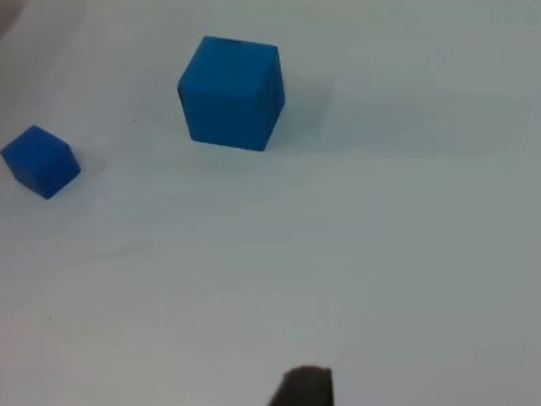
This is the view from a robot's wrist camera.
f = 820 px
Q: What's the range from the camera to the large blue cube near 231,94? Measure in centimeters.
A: Looks like 49.6 cm.
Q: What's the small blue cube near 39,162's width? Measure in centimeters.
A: 3.7 cm
